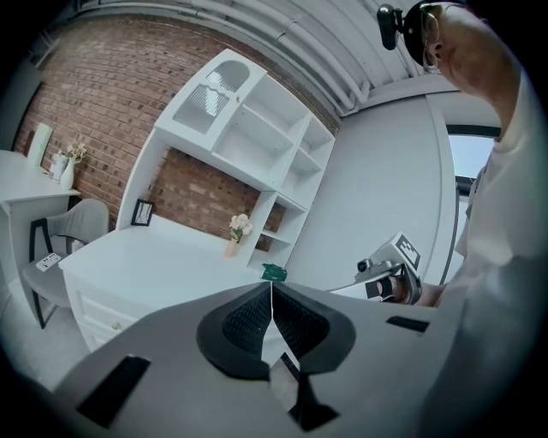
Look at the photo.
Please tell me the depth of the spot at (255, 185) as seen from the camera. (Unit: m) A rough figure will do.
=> ~0.82 meters
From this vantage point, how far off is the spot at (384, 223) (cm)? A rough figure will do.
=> ~72 centimeters
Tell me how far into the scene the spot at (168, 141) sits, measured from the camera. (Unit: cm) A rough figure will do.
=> ~54 centimeters
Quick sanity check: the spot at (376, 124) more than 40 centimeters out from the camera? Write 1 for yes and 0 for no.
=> 1
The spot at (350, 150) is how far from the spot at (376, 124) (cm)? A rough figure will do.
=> ~42 centimeters
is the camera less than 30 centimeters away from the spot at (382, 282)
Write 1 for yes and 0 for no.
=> 1
